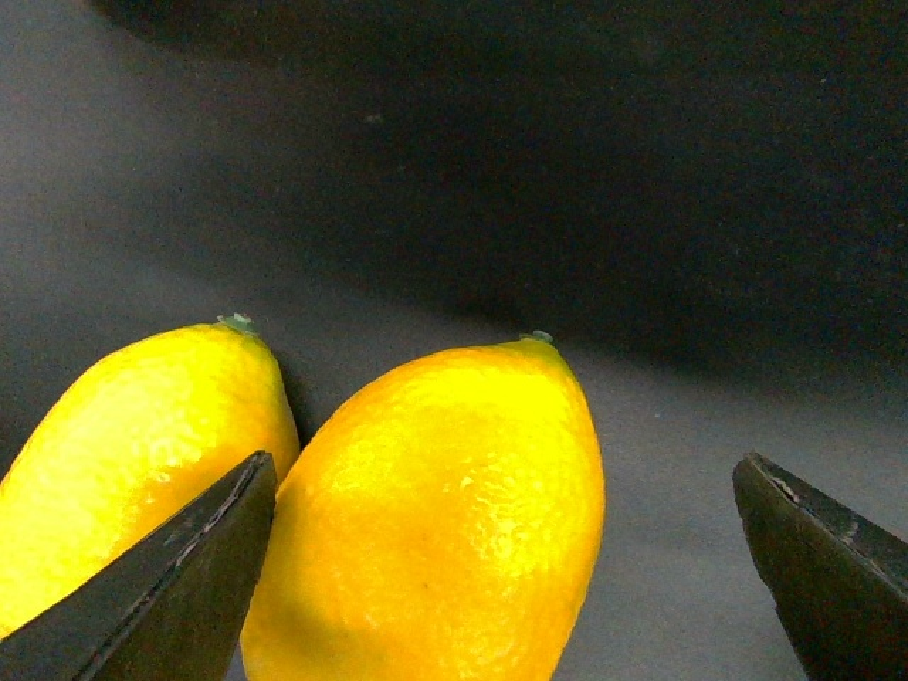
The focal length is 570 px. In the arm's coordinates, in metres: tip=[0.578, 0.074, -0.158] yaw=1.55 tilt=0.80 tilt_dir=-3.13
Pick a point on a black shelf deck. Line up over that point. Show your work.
Black shelf deck: at (596, 186)
Where the gripper would land: (498, 474)
Gap right in the image ≈ 0.028 m
Gap up in the image ≈ 0.077 m
Image right, in the arm's axes = (cos(yaw), sin(yaw)) = (cos(1.55), sin(1.55)) = (0.021, 1.000)
Image up, in the arm's axes = (-sin(yaw), cos(yaw)) = (-1.000, 0.021)
Move = gap right × image right + gap up × image up = 0.028 × (0.021, 1.000) + 0.077 × (-1.000, 0.021) = (-0.076, 0.030) m
New position = tip + move = (0.578, 0.074) + (-0.076, 0.030) = (0.502, 0.104) m
Distance to move = √((-0.076)² + 0.030²) = 0.082 m
Lined up before moving (within 0.02 m)? 0.082 ≥ 0.02, so no
